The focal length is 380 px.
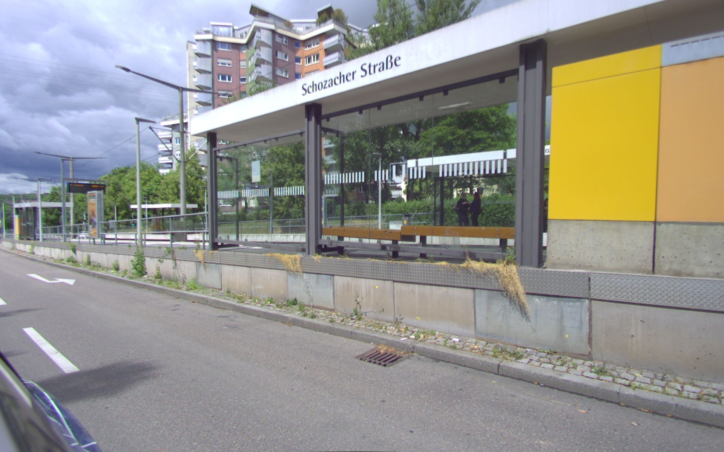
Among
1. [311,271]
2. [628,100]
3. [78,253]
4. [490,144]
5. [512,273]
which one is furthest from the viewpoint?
[490,144]

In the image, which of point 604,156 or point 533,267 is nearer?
point 604,156

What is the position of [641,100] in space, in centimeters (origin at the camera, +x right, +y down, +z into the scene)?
(262, -111, 346)

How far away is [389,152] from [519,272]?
105 feet

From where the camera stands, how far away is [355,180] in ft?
19.3

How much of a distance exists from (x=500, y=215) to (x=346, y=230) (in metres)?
20.7

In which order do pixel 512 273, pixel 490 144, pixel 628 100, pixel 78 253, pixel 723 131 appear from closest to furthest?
pixel 723 131 < pixel 628 100 < pixel 512 273 < pixel 78 253 < pixel 490 144

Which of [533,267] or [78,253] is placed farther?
[78,253]

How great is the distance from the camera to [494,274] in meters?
4.30

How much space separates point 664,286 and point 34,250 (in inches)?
1291

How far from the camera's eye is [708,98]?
10.3 feet

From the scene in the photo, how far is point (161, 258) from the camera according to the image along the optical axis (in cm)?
1061

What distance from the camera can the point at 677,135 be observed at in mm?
3288

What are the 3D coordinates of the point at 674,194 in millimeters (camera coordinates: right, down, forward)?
(2802, -254, 3318)

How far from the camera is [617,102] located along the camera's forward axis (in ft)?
11.7

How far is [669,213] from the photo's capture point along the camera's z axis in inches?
132

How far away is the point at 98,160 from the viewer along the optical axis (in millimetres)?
44164

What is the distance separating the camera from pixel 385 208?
36.6m

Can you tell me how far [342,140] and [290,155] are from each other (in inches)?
1197

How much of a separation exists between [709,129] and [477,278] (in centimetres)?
243

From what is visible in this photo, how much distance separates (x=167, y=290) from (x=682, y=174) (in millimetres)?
9536

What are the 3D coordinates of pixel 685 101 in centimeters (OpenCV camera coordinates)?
(283, -103, 324)
